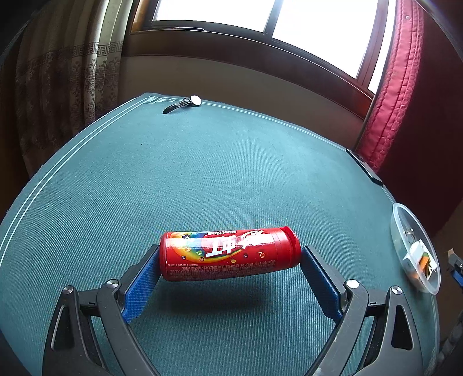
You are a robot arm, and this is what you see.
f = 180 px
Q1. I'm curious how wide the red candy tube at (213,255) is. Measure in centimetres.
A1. 3

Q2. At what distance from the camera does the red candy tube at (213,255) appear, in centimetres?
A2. 10

